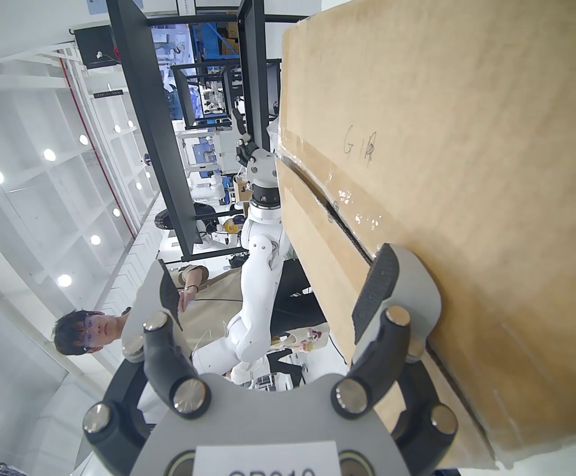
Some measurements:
Query: How far from the camera would you say the point at (391, 307) is?
A. 4 cm
B. 7 cm
C. 20 cm
D. 12 cm
Result: B
Query: distance the point at (132, 323) and the lid located at (450, 112)
A. 9 cm
B. 13 cm
Result: B
Query: Say the depth of the point at (281, 294).
A. 19 cm
B. 96 cm
C. 33 cm
D. 56 cm
Result: B
Query: The point at (391, 307) and the point at (318, 114): distance?
A. 14 cm
B. 107 cm
C. 55 cm
D. 28 cm
Result: A
Query: Let me know the depth of the point at (318, 114).
A. 8 cm
B. 16 cm
Result: B
Query: Give me the direct distance from the point at (100, 295) to the point at (85, 54).
A. 780 cm
B. 400 cm
Result: B
Query: Please tell me the depth of the lid located at (450, 112) as seen from the camera.
A. 7 cm
B. 15 cm
Result: A
